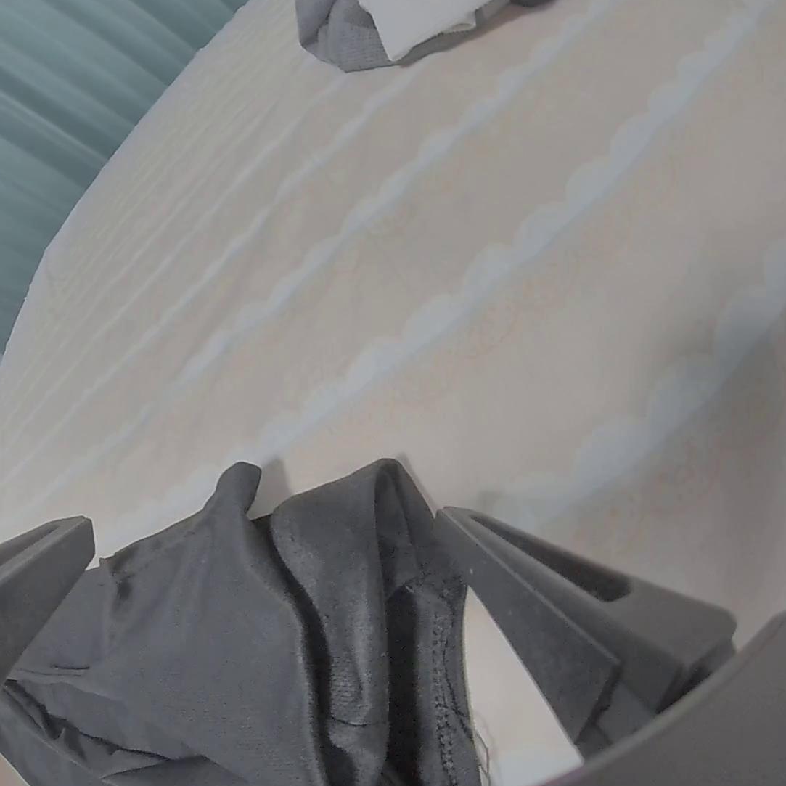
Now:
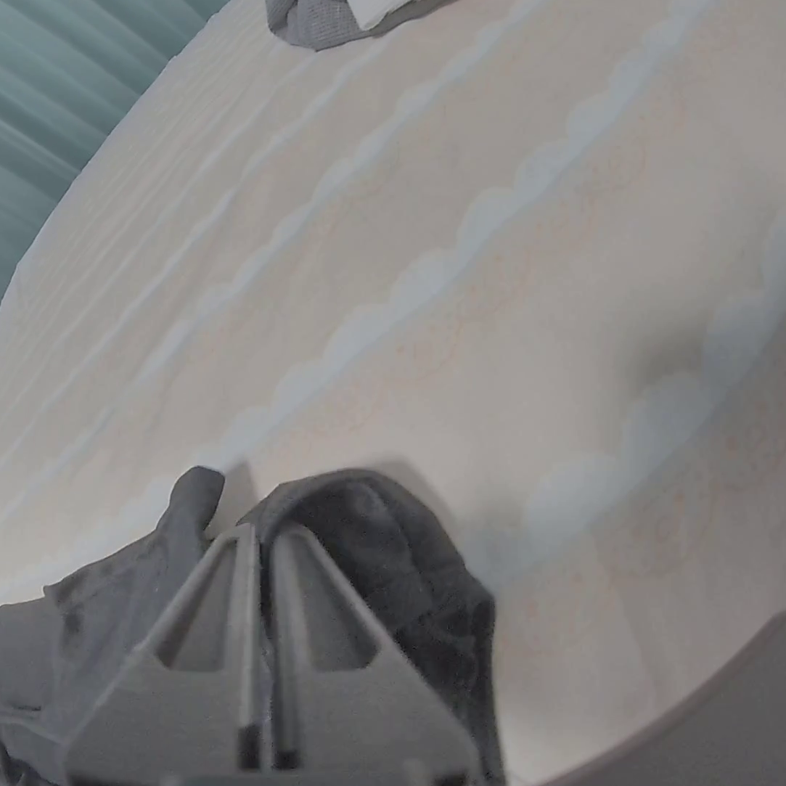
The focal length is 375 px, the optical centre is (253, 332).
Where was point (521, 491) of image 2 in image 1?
[491, 497]
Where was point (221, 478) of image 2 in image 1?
[259, 471]
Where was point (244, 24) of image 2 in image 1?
[273, 24]
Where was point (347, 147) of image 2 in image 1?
[373, 184]
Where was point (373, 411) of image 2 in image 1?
[384, 426]
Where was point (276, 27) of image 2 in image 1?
[306, 42]
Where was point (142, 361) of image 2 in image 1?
[184, 363]
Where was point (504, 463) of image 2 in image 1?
[481, 474]
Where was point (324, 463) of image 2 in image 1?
[344, 464]
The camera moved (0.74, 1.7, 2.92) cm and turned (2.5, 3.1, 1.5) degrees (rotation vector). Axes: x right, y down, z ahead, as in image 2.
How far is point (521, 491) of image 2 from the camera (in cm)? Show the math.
In image 1: (491, 497)
Lens distortion: too large to triangulate
Depth by eye ≈ 7.5 cm
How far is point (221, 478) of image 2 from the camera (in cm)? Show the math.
In image 1: (259, 471)
Lens distortion: small
With the camera's turn undone = (259, 471) rotated by (-2.5, -3.1, -1.5) degrees = (243, 490)
Parallax in x = 243 − 221 = 22 px
Pixels from centre = 243 − 253 = -10 px
Depth = (focal length × move right − pixels from centre × move ahead) ÷ parallax = (375 × 0.74 − (-10) × 2.92) ÷ 22 = (277.5 − (-29.2)) ÷ 22 = 306.7 ÷ 22 = 13.9 cm
